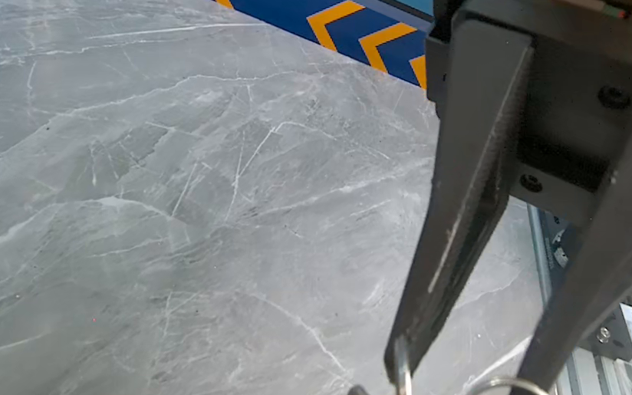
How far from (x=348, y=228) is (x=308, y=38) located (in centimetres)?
40.5

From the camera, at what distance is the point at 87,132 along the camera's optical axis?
47.0 cm

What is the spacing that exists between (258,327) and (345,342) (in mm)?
62

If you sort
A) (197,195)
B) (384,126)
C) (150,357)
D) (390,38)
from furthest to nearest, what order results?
(390,38), (384,126), (197,195), (150,357)

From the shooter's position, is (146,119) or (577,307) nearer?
(577,307)

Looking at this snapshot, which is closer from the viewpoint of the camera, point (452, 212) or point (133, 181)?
point (452, 212)

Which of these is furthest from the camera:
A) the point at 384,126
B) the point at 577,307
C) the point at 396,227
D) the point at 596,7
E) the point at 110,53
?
the point at 384,126

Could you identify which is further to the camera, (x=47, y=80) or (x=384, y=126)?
(x=384, y=126)

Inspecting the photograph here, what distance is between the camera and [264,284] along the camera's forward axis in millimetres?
404

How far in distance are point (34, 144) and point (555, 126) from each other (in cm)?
41.7

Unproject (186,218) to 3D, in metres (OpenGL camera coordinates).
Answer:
(-0.095, -0.013, -0.429)

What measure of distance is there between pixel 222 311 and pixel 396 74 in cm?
50.4

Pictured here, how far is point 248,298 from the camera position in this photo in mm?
391

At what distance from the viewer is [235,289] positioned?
15.50 inches

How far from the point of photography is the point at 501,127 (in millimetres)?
118

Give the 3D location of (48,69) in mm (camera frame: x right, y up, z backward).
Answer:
(-238, 113, -516)

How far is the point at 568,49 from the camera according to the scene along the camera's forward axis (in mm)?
116

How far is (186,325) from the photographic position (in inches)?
14.41

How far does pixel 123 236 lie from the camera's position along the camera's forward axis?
1.325 ft

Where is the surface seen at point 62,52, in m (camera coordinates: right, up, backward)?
(-0.237, 0.134, -0.539)

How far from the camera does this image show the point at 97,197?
42.4cm

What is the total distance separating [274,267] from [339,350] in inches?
3.16

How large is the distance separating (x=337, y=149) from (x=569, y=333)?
1.483 ft
